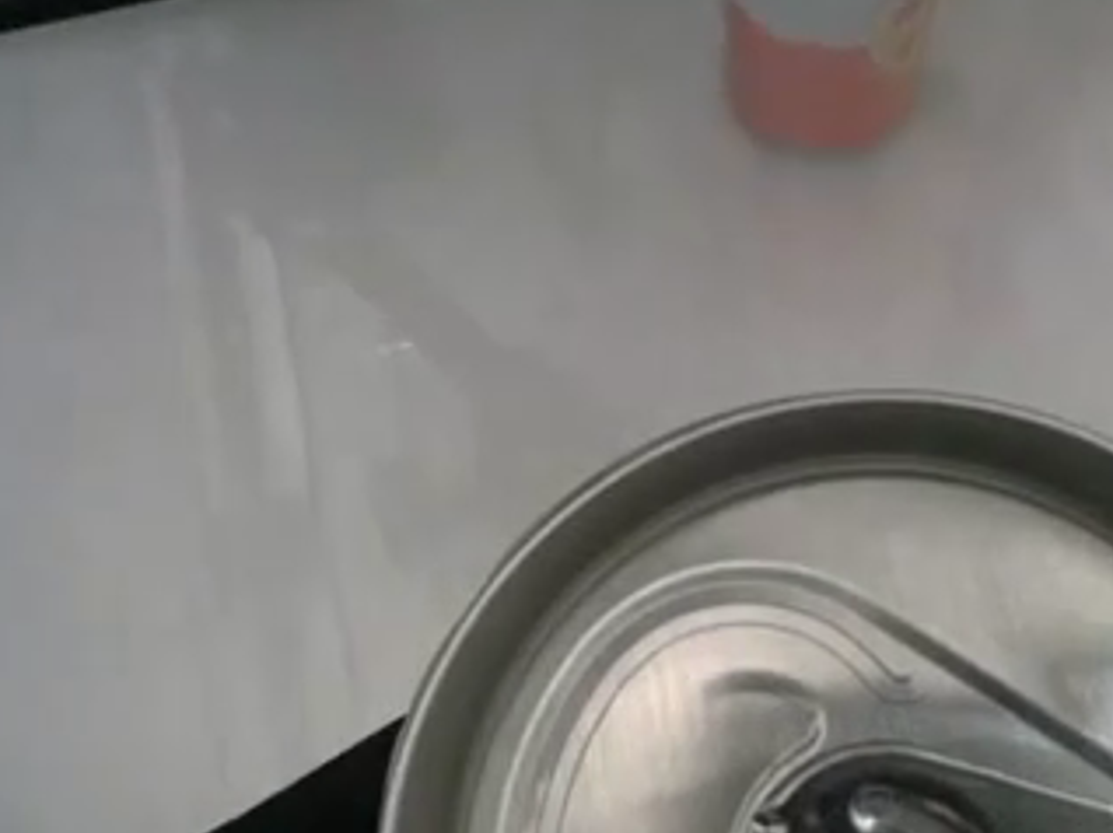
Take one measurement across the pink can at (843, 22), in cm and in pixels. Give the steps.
Physical size: about 5.9 cm
Edge pixels: (729, 22), (929, 22)
Size in pixels = 929 - 729 = 200 px
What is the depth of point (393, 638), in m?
0.344
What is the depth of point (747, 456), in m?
0.092
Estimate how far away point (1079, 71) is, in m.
0.392
